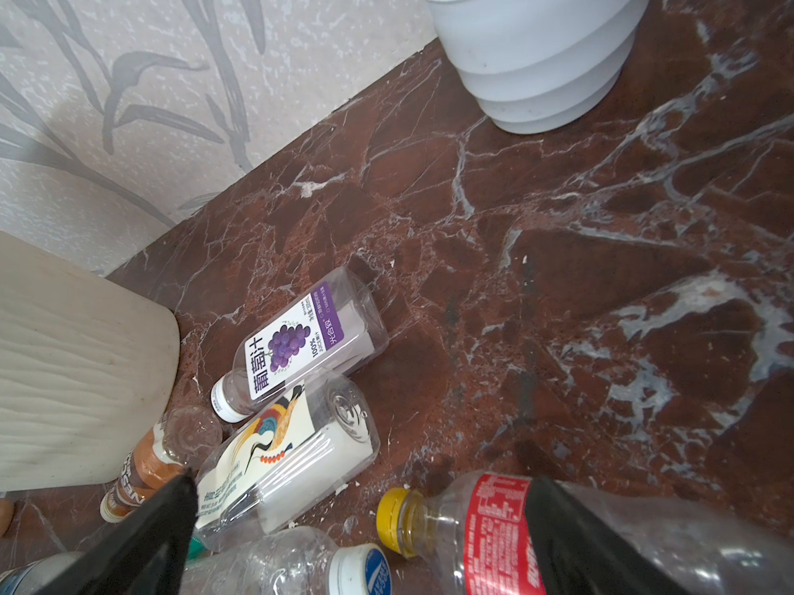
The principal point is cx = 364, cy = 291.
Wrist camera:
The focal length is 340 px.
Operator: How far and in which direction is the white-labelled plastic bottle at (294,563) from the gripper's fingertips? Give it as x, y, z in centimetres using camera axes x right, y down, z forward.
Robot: [-3.3, 8.7, 9.3]
